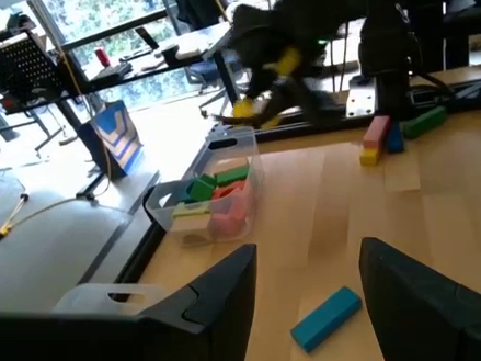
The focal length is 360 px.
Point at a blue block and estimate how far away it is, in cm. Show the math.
Location: (327, 316)
Endpoints: (296, 344), (356, 294)
Span in pixels = √((356 − 296)² + (344 − 294)²) = 78 px
True span ≈ 7.8 cm
Distance from the camera = focal length × true span / span in pixels = 360 × 7.8 / 78 = 36.0 cm
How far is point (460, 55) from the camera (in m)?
0.841
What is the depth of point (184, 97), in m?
3.617
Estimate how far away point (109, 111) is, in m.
2.852
